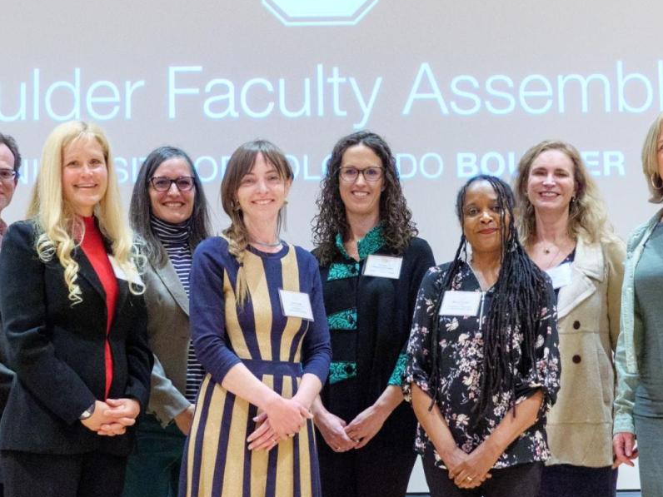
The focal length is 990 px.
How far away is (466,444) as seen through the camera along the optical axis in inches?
104

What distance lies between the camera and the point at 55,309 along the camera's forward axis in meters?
2.48

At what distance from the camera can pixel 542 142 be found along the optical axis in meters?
3.32

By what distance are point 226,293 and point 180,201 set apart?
638mm

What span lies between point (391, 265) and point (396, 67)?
132cm

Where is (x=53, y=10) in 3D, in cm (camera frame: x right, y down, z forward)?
(-116, -100, 417)

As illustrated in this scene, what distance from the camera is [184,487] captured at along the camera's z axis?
2619mm

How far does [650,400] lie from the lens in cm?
277

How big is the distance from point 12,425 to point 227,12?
2268mm

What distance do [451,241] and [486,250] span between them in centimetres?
129

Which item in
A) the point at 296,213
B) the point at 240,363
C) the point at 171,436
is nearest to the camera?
the point at 240,363

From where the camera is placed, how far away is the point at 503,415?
2630mm

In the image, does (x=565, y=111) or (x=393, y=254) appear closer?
(x=393, y=254)

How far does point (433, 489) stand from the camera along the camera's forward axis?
2.69 meters

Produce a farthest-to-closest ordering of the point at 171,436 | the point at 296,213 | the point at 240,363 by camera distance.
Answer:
the point at 296,213 > the point at 171,436 > the point at 240,363

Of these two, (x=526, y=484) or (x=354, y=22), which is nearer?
(x=526, y=484)

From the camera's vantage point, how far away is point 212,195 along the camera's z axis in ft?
13.5

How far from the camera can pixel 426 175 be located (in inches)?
161

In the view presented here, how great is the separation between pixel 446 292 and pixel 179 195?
982mm

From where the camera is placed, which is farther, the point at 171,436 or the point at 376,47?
the point at 376,47

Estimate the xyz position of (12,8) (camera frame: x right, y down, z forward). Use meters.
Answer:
(-1.34, -1.01, 4.17)

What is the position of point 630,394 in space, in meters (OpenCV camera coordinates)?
(0.86, 0.42, 2.86)

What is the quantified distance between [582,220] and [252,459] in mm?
1359
